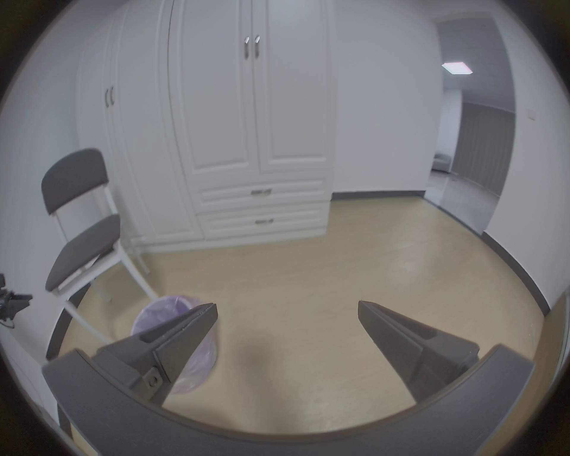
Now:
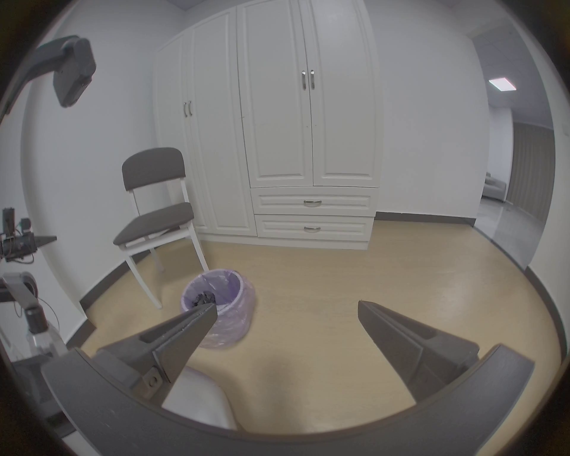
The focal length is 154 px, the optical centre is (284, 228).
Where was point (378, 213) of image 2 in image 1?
[333, 194]
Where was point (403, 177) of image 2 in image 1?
[353, 156]
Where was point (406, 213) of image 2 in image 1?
[358, 191]
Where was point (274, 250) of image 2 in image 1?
[226, 250]
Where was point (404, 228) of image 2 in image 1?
[358, 207]
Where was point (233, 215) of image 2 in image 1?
[172, 218]
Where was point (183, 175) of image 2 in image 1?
[106, 181]
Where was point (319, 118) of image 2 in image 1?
[264, 93]
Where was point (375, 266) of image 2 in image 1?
[337, 252]
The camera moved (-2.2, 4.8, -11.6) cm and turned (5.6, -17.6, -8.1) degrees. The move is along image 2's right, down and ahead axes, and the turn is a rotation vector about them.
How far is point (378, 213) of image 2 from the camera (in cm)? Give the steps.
Same point in image 1: (333, 194)
Lens distortion: too large to triangulate
Estimated depth ≈ 138.1 cm
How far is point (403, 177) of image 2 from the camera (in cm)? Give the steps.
Same point in image 1: (353, 156)
Lens distortion: too large to triangulate
Estimated depth ≈ 117.0 cm
